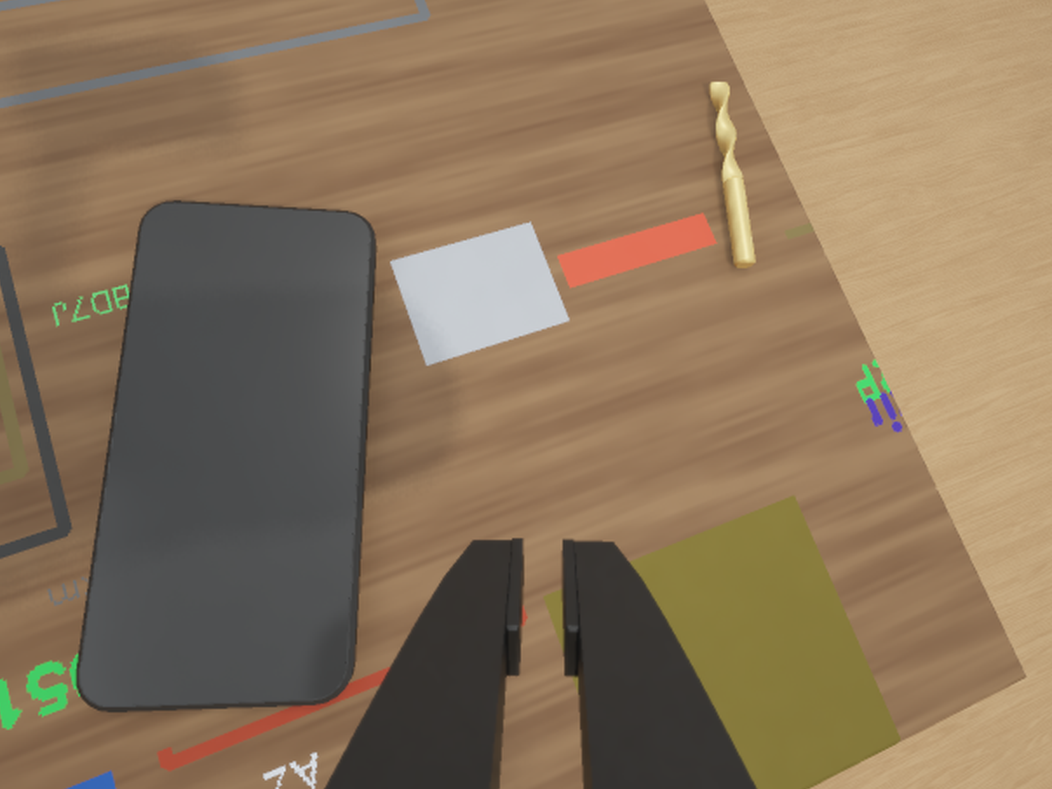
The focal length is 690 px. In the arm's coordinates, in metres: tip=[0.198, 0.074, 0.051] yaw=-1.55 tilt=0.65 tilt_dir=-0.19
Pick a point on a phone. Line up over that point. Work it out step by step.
Phone: pixel (234, 464)
Spot straight below the gripper: (493, 559)
Gap right in the image ≈ -0.077 m
Gap up in the image ≈ 0.027 m
Image right, in the arm's axes = (cos(yaw), sin(yaw)) = (cos(-1.55), sin(-1.55)) = (0.021, -1.000)
Image up, in the arm's axes = (-sin(yaw), cos(yaw)) = (1.000, 0.021)
Move = gap right × image right + gap up × image up = -0.077 × (0.021, -1.000) + 0.027 × (1.000, 0.021) = (0.025, 0.078) m
New position = tip + move = (0.198, 0.074) + (0.025, 0.078) = (0.223, 0.152) m
Distance to move = √(0.025² + 0.078²) = 0.082 m
Lined up before the move (within 0.02 m)? 0.082 ≥ 0.02, so no
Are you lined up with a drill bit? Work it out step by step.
Drill bit: pixel (732, 182)
Spot straight below the gripper: (493, 559)
Gap right in the image ≈ 0.084 m
Gap up in the image ≈ 0.134 m
Image right, in the arm's axes = (cos(yaw), sin(yaw)) = (cos(-1.55), sin(-1.55)) = (0.021, -1.000)
Image up, in the arm's axes = (-sin(yaw), cos(yaw)) = (1.000, 0.021)
Move = gap right × image right + gap up × image up = 0.084 × (0.021, -1.000) + 0.134 × (1.000, 0.021) = (0.136, -0.081) m
New position = tip + move = (0.198, 0.074) + (0.136, -0.081) = (0.334, -0.007) m
Distance to move = √(0.136² + (-0.081)²) = 0.158 m
Lined up (within 0.02 m)? 0.158 ≥ 0.02, so no
